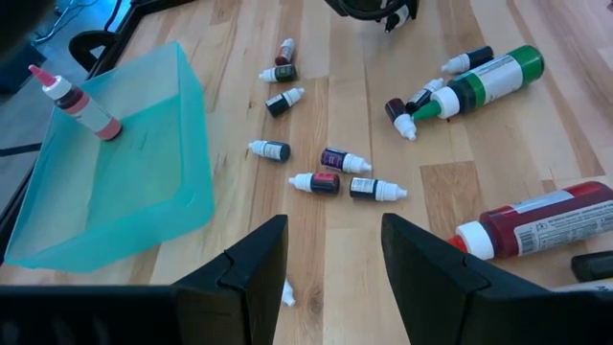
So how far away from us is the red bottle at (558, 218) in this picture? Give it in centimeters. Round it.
20cm

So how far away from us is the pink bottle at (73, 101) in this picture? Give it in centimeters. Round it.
38cm

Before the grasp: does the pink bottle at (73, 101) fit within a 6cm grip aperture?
yes

